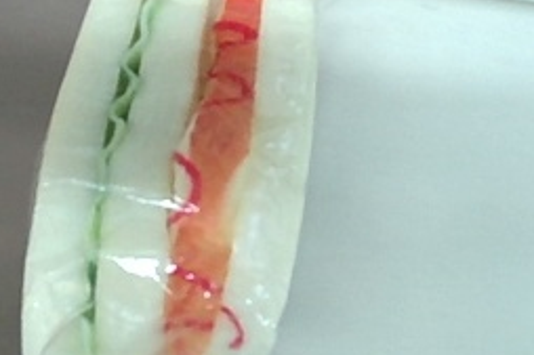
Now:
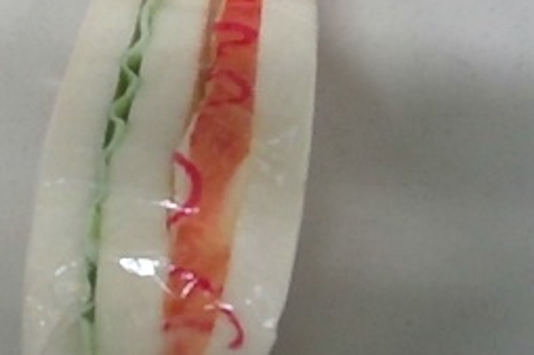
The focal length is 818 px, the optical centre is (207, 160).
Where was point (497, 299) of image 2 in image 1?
out of view
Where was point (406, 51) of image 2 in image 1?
out of view
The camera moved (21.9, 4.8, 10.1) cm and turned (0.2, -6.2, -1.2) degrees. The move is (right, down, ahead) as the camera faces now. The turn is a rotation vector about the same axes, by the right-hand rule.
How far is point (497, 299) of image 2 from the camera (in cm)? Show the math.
Match in image 1: out of view, so can't triangulate
Depth: about 21.3 cm
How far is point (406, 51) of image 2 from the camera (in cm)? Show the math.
Match in image 1: out of view, so can't triangulate
Depth: about 19.8 cm
